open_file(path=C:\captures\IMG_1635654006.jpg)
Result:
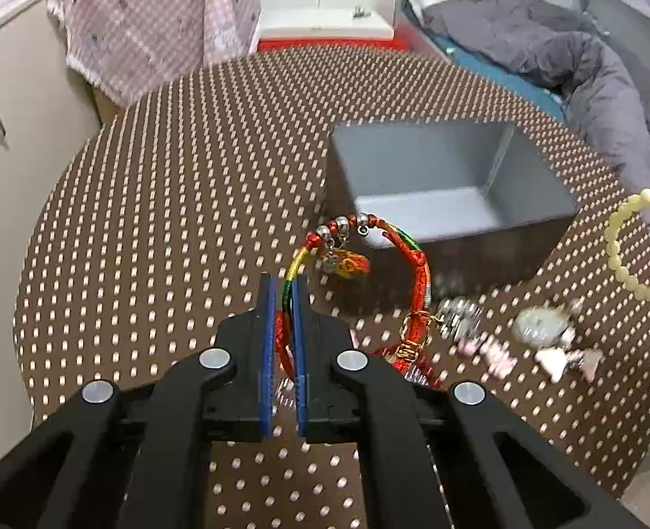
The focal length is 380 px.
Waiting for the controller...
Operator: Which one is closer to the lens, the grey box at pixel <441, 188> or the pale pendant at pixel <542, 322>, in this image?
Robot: the pale pendant
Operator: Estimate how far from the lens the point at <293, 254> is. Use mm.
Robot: 241 mm
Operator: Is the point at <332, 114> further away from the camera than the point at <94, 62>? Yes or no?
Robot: no
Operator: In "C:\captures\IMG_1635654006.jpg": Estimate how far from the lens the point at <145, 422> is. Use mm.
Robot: 66 mm
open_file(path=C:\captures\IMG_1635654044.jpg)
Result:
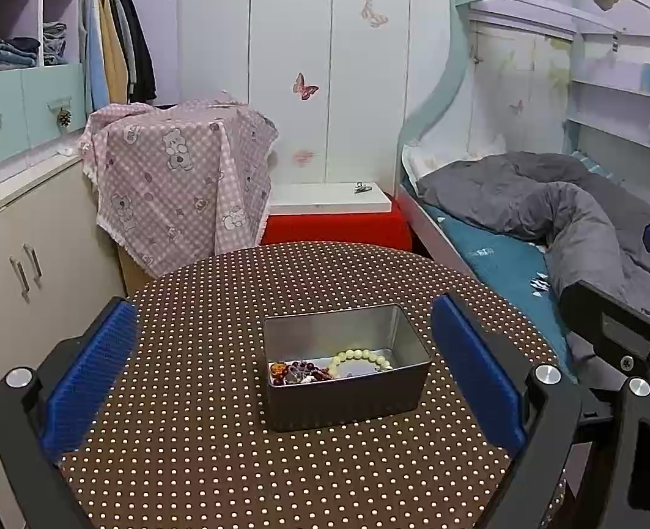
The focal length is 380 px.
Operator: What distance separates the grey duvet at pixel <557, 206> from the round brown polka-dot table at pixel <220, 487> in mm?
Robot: 1244 mm
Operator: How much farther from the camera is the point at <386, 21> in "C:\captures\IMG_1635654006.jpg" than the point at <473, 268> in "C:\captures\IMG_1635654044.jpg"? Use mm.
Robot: 351 mm
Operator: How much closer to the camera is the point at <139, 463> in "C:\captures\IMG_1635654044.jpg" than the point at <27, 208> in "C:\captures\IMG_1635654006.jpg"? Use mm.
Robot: 401 mm
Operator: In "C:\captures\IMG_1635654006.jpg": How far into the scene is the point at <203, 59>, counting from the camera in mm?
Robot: 862 mm
